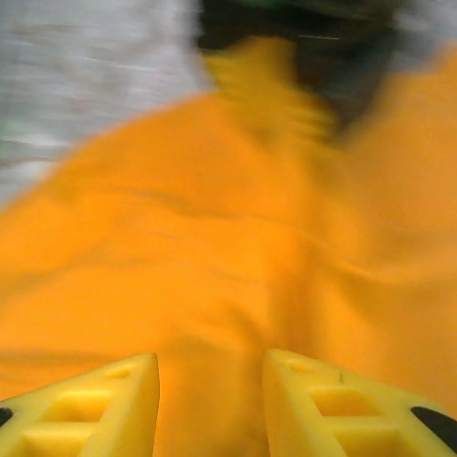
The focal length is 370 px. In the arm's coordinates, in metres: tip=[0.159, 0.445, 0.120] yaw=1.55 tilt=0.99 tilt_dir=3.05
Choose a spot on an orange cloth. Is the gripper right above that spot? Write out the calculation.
Orange cloth: at (181, 242)
Spot straight below the gripper: (191, 406)
Gap right in the image ≈ -0.007 m
Gap up in the image ≈ 0.086 m
Image right, in the arm's axes = (cos(yaw), sin(yaw)) = (cos(1.55), sin(1.55)) = (0.021, 1.000)
Image up, in the arm's axes = (-sin(yaw), cos(yaw)) = (-1.000, 0.021)
Move = gap right × image right + gap up × image up = -0.007 × (0.021, 1.000) + 0.086 × (-1.000, 0.021) = (-0.086, -0.005) m
Goal = tip + move = (0.159, 0.445) + (-0.086, -0.005) = (0.073, 0.440) m
Length of the move = √((-0.086)² + (-0.005)²) = 0.086 m
Lined up (within 0.02 m)? 0.086 ≥ 0.02, so no
